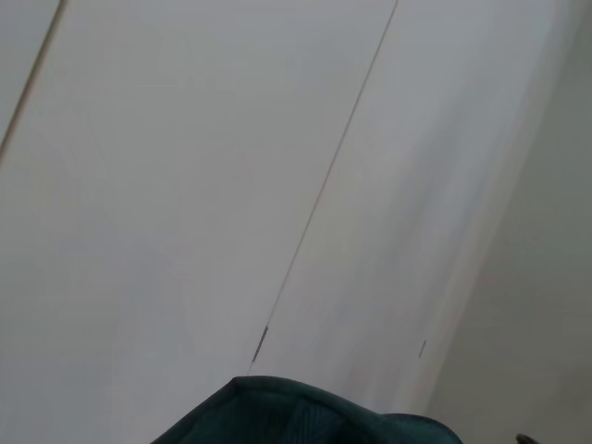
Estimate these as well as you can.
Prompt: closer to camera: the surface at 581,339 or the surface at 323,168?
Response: The surface at 323,168 is the nearer one.

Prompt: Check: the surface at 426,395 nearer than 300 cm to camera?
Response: yes

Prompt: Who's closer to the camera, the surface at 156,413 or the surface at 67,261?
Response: I'd say the surface at 67,261.

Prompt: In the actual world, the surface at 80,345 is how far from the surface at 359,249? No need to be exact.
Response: approx 44 cm

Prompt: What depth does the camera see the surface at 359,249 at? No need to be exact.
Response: The surface at 359,249 sits about 76 cm away.

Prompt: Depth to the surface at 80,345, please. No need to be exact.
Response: Maybe 40 cm.

